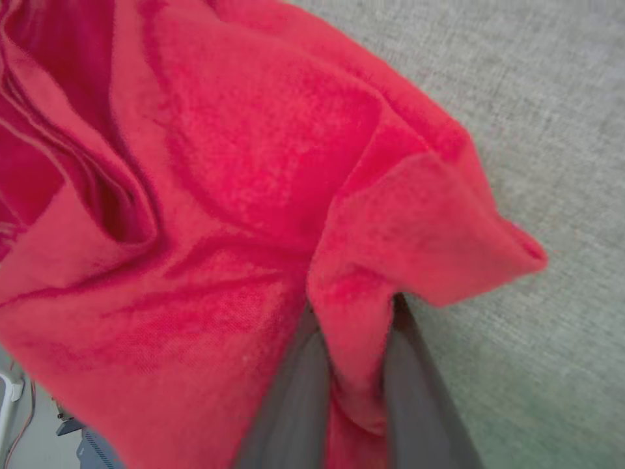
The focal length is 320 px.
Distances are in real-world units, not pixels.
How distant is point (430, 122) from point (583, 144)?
0.038 m

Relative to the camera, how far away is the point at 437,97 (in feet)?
0.280

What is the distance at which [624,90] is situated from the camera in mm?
67

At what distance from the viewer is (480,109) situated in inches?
3.17

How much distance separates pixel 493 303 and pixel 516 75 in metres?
0.060

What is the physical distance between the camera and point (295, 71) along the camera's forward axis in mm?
90

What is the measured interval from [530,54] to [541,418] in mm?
95

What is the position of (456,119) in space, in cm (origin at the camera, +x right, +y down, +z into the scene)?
(3.9, -3.1, 8.3)

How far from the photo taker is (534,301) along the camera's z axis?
76 mm

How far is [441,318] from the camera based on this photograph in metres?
0.087

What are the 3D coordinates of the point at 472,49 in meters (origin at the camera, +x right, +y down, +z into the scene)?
(0.043, -0.050, 0.081)

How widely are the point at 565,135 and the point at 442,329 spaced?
0.060m

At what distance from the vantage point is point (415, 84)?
0.088 meters

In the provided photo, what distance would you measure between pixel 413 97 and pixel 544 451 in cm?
10.1

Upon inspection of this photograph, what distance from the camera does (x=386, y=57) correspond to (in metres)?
0.092

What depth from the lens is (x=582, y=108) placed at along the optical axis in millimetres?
71

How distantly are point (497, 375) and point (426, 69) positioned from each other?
0.087 meters

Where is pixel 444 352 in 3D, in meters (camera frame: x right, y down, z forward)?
(0.037, 0.034, 0.087)
